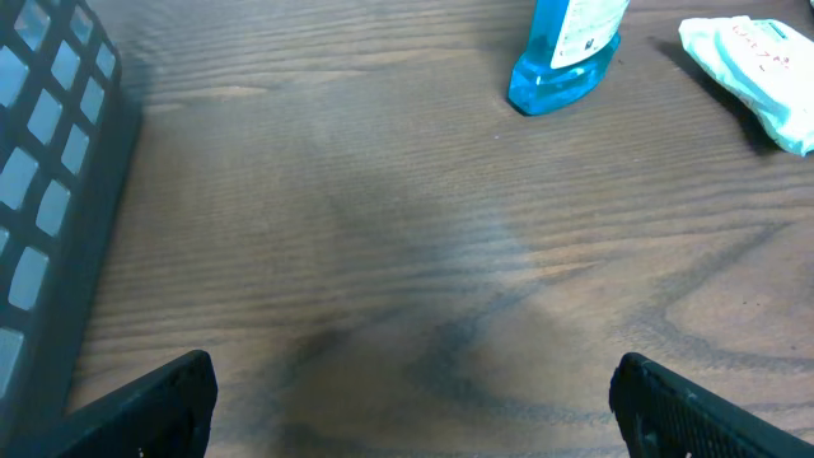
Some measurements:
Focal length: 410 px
In the gripper's own frame, the pale green packet at (x=753, y=55)'s up/down displacement from the approach line is 0.058 m up.
Taken left-right from the claw, the pale green packet at (x=753, y=55) is located 0.207 m right.
For the fingertips to be even with the pale green packet at (x=753, y=55), the arm must advance 0.197 m.
